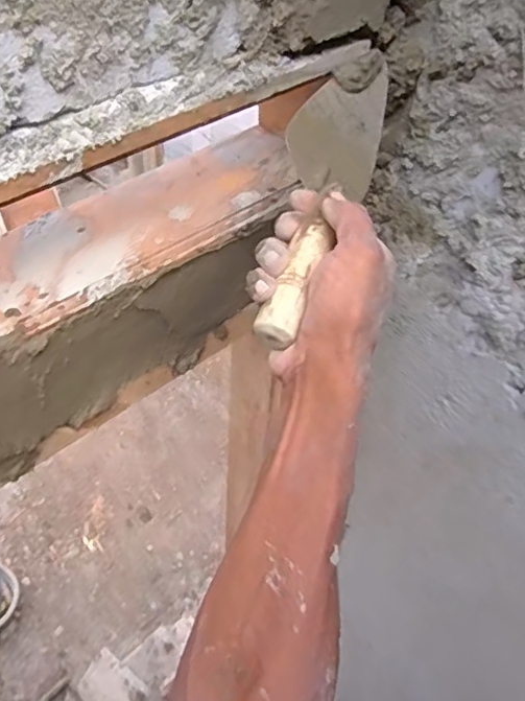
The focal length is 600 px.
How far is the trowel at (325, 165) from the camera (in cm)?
46.4
